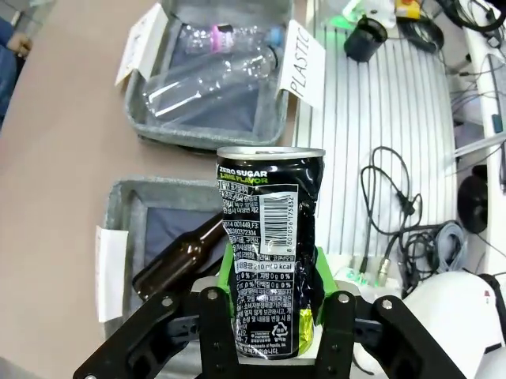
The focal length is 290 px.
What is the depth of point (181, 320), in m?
0.099
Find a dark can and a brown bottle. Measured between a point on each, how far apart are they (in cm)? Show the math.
Dark can: pixel (267, 185), depth ≈ 11.5 cm
Brown bottle: pixel (185, 256), depth ≈ 37.4 cm
Difference across the image ≈ 13.1 cm
Depth difference = 37.4 - 11.5 = 25.9 cm
Straight-line distance = √(difference across the image² + depth difference²) = √(13.1² + 25.9²) = 29.0 cm
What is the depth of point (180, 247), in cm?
37.7
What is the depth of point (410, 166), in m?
0.639
